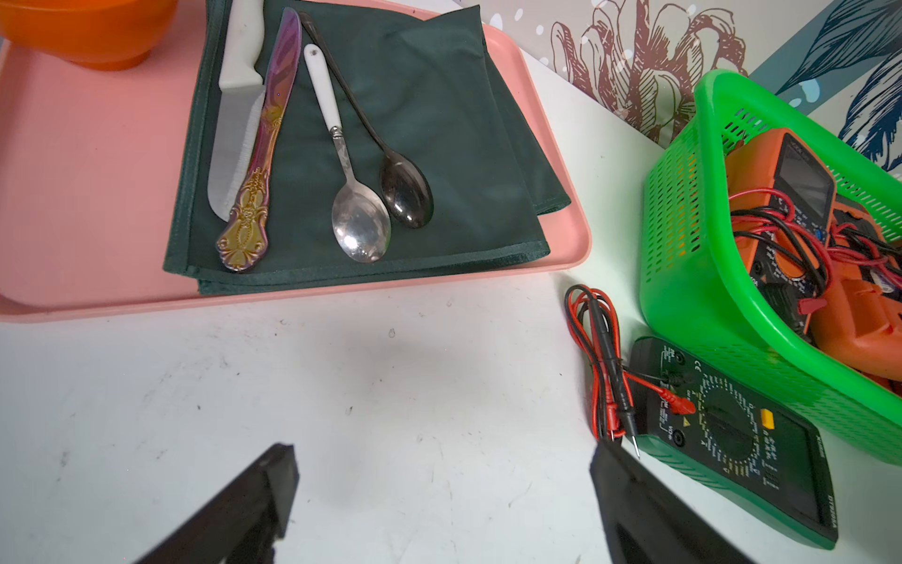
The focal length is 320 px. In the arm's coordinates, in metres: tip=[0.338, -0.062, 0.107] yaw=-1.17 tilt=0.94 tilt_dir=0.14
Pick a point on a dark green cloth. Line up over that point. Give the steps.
Dark green cloth: pixel (418, 69)
Spot straight below the gripper: (387, 443)
Error right in the image ≈ 0.003 m
Error up in the image ≈ 0.282 m
Image right, in the arm's axes = (cos(yaw), sin(yaw)) = (cos(-1.17), sin(-1.17)) = (0.390, -0.921)
Image up, in the arm's axes = (-sin(yaw), cos(yaw)) = (0.921, 0.390)
Move = error right × image right + error up × image up = 0.003 × (0.390, -0.921) + 0.282 × (0.921, 0.390) = (0.261, 0.107) m
New position = tip + move = (0.338, -0.062) + (0.261, 0.107) = (0.599, 0.045) m
Length of the move = √(0.261² + 0.107²) = 0.282 m
Lined up already (within 0.02 m)? 0.282 ≥ 0.02, so no
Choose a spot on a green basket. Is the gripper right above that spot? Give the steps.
Green basket: pixel (706, 308)
Spot straight below the gripper: (387, 443)
Error right in the image ≈ 0.200 m
Error up in the image ≈ 0.077 m
Image right, in the arm's axes = (cos(yaw), sin(yaw)) = (cos(-1.17), sin(-1.17)) = (0.390, -0.921)
Image up, in the arm's axes = (-sin(yaw), cos(yaw)) = (0.921, 0.390)
Move = error right × image right + error up × image up = 0.200 × (0.390, -0.921) + 0.077 × (0.921, 0.390) = (0.149, -0.154) m
New position = tip + move = (0.338, -0.062) + (0.149, -0.154) = (0.487, -0.216) m
Length of the move = √(0.149² + (-0.154)²) = 0.214 m
Lined up (within 0.02 m)? 0.214 ≥ 0.02, so no
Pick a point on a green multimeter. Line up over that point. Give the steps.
Green multimeter: pixel (743, 445)
Spot straight below the gripper: (387, 443)
Error right in the image ≈ 0.248 m
Error up in the image ≈ -0.003 m
Image right, in the arm's axes = (cos(yaw), sin(yaw)) = (cos(-1.17), sin(-1.17)) = (0.390, -0.921)
Image up, in the arm's axes = (-sin(yaw), cos(yaw)) = (0.921, 0.390)
Move = error right × image right + error up × image up = 0.248 × (0.390, -0.921) + (-0.003) × (0.921, 0.390) = (0.094, -0.230) m
New position = tip + move = (0.338, -0.062) + (0.094, -0.230) = (0.432, -0.292) m
Length of the move = √(0.094² + (-0.230)²) = 0.248 m
Lined up already (within 0.02 m)? 0.248 ≥ 0.02, so no
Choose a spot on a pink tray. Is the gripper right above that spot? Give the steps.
Pink tray: pixel (92, 130)
Spot straight below the gripper: (387, 443)
Error right in the image ≈ -0.188 m
Error up in the image ≈ 0.159 m
Image right, in the arm's axes = (cos(yaw), sin(yaw)) = (cos(-1.17), sin(-1.17)) = (0.390, -0.921)
Image up, in the arm's axes = (-sin(yaw), cos(yaw)) = (0.921, 0.390)
Move = error right × image right + error up × image up = -0.188 × (0.390, -0.921) + 0.159 × (0.921, 0.390) = (0.073, 0.235) m
New position = tip + move = (0.338, -0.062) + (0.073, 0.235) = (0.411, 0.173) m
Length of the move = √(0.073² + 0.235²) = 0.246 m
Lined up (within 0.02 m)? 0.246 ≥ 0.02, so no
